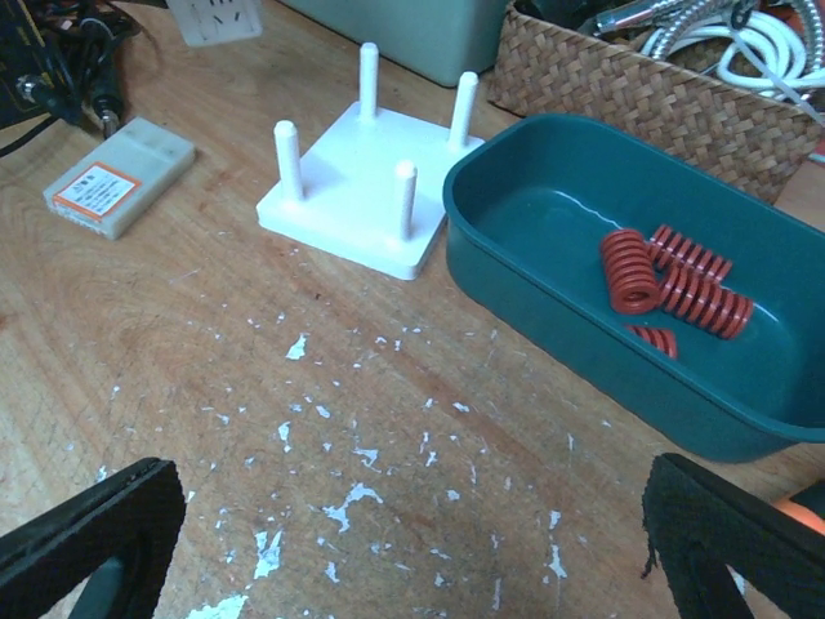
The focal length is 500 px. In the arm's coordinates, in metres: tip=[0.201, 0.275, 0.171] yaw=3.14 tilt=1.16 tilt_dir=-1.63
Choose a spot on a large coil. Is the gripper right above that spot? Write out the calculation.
Large coil: at (628, 270)
Spot straight below the gripper: (376, 610)
Error right in the image: about 0.150 m
Error up in the image: about 0.185 m
Image right, in the arm's axes = (cos(yaw), sin(yaw)) = (cos(3.14), sin(3.14)) = (-1.000, 0.002)
Image up, in the arm's axes = (-sin(yaw), cos(yaw)) = (-0.002, -1.000)
Move = error right * image right + error up * image up = 0.150 * (-1.000, 0.002) + 0.185 * (-0.002, -1.000) = (-0.150, -0.185) m
New position = tip + move = (0.201, 0.275) + (-0.150, -0.185) = (0.051, 0.090) m
Length of the move = sqrt((-0.150)^2 + (-0.185)^2) = 0.238 m
Lined up (within 0.02 m)? 0.238 >= 0.02, so no
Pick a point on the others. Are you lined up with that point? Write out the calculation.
Others: at (703, 294)
Spot straight below the gripper: (376, 610)
Error right in the image: about 0.195 m
Error up in the image: about 0.169 m
Image right, in the arm's axes = (cos(yaw), sin(yaw)) = (cos(3.14), sin(3.14)) = (-1.000, 0.002)
Image up, in the arm's axes = (-sin(yaw), cos(yaw)) = (-0.002, -1.000)
Move = error right * image right + error up * image up = 0.195 * (-1.000, 0.002) + 0.169 * (-0.002, -1.000) = (-0.195, -0.169) m
New position = tip + move = (0.201, 0.275) + (-0.195, -0.169) = (0.006, 0.106) m
Length of the move = sqrt((-0.195)^2 + (-0.169)^2) = 0.258 m
Lined up (within 0.02 m)? 0.258 >= 0.02, so no
